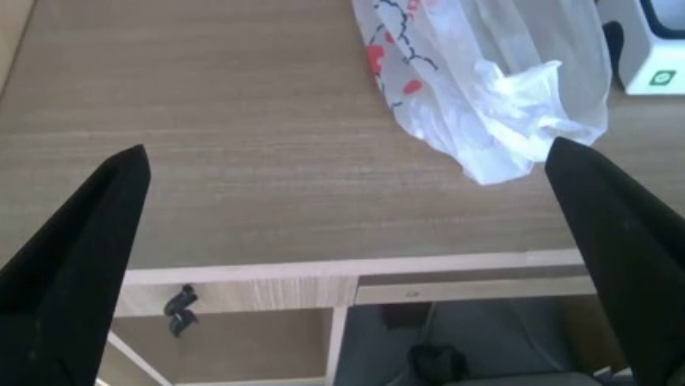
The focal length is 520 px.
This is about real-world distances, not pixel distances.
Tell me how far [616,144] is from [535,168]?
7.9cm

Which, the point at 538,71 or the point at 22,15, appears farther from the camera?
the point at 22,15

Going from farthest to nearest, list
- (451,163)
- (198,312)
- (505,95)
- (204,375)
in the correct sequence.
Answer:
1. (204,375)
2. (198,312)
3. (451,163)
4. (505,95)

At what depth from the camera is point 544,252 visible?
0.40 m

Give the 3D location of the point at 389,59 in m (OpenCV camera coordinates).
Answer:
(0.038, -0.113, 0.454)

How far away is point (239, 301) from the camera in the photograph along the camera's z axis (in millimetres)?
479

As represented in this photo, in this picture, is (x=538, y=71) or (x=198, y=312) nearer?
(x=538, y=71)

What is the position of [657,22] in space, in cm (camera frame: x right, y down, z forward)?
(26.1, -14.2, 46.5)

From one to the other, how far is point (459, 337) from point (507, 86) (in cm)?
82.9

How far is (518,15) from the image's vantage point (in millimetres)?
512

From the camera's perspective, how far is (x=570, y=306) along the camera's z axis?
1081 millimetres

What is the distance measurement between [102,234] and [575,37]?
47.1 centimetres

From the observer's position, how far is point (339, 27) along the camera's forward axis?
0.52m

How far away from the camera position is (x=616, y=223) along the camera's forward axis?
105 mm

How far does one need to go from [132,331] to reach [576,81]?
0.58 metres

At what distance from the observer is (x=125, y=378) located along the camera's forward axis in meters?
0.75

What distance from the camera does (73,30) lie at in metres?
0.49

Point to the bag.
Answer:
(472,30)
